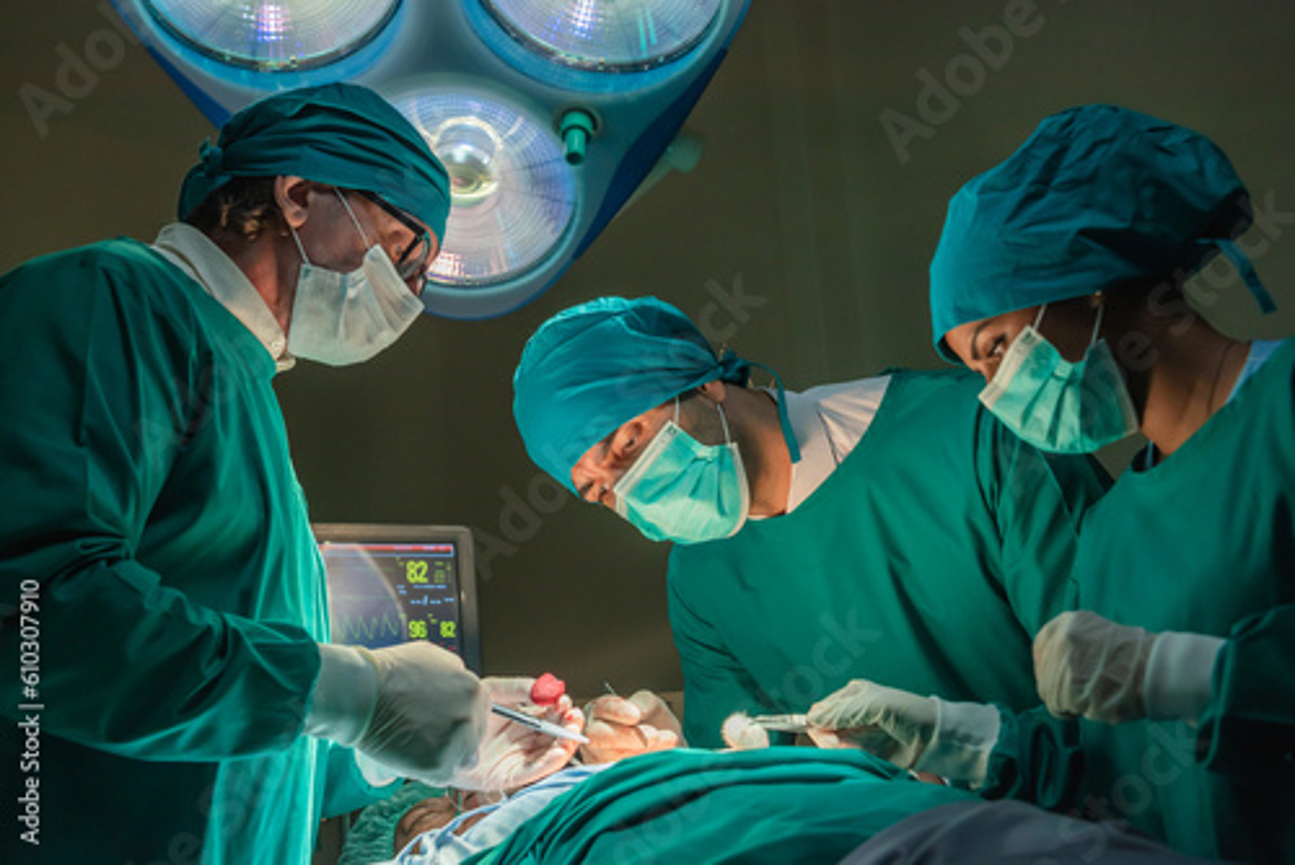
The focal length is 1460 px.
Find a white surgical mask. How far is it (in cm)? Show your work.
Position in the image: (350, 306)
Endpoints: (288, 350), (394, 273)
Span in pixels = √((394 − 288)² + (350 − 273)²) = 131 px
Physical span ≈ 12.9 cm
Distance from the camera = focal length × physical span ÷ span in pixels = 1460 × 12.9 ÷ 131 = 143.8 cm
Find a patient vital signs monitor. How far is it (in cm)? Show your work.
Position in the image: (402, 586)
Endpoints: (319, 550), (475, 617)
Span in pixels = √((475 − 319)² + (617 − 550)²) = 170 px
Physical span ≈ 23.2 cm
Distance from the camera = focal length × physical span ÷ span in pixels = 1460 × 23.2 ÷ 170 = 199.2 cm
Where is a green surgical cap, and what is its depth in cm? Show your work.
Position in the image: (1086, 216)
Endpoints: (931, 265), (1234, 172)
Span in pixels = √((1234 − 931)² + (265 − 172)²) = 317 px
Physical span ≈ 29.5 cm
Distance from the camera = focal length × physical span ÷ span in pixels = 1460 × 29.5 ÷ 317 = 135.9 cm
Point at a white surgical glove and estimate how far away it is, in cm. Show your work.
Position in the image: (1120, 669)
Endpoints: (1034, 661), (1208, 679)
Span in pixels = √((1208 − 1034)² + (679 − 661)²) = 175 px
Physical span ≈ 14.1 cm
Distance from the camera = focal length × physical span ÷ span in pixels = 1460 × 14.1 ÷ 175 = 117.6 cm
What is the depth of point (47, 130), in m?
2.07
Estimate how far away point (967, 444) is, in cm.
159.7
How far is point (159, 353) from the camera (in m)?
1.22
